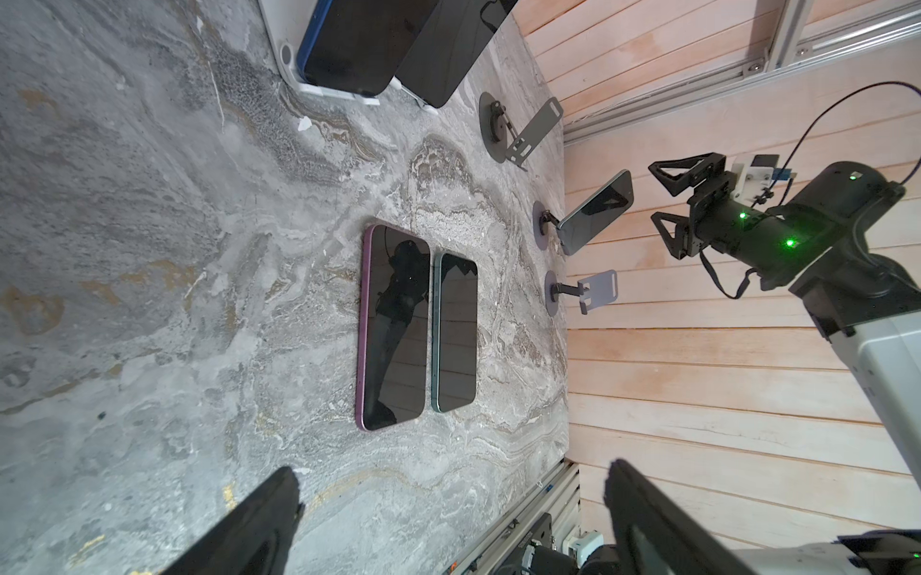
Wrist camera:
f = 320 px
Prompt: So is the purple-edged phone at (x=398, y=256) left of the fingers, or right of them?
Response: Left.

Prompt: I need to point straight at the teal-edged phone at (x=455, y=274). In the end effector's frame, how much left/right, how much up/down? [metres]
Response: Right 0.008 metres, then down 0.043 metres.

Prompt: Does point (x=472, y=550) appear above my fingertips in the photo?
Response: No.

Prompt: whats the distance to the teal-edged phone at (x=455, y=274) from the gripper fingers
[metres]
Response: 0.250 metres.

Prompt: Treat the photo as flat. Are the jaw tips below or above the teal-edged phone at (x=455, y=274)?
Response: Below.

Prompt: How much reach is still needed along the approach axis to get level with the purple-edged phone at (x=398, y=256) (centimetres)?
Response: 18.9 centimetres.

